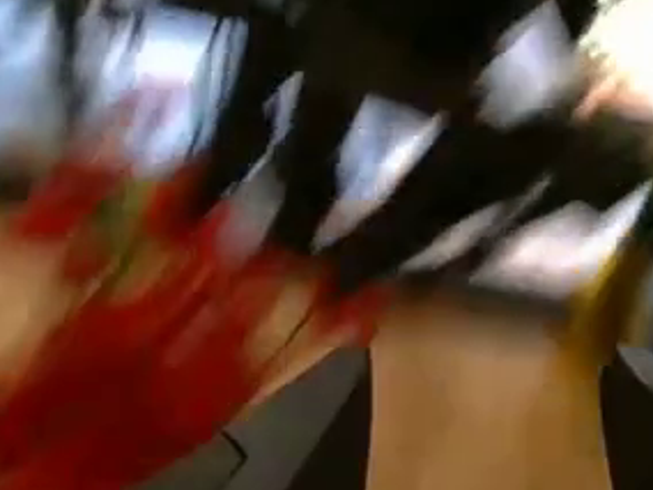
From the look of it, pixel (603, 314) is 81.3 cm from the camera.
The real-world distance between pixel (474, 366) and pixel (543, 201) is approximately 63.2 cm.
Depth-wise, of pixel (621, 401) and pixel (472, 219), the nearer is pixel (621, 401).
From the look of it, pixel (543, 201) is 23.4 cm from the camera.
From the look of it, pixel (566, 175) is 23.1 cm from the camera.
The distance between the lens and pixel (431, 316) is 91.0 cm.
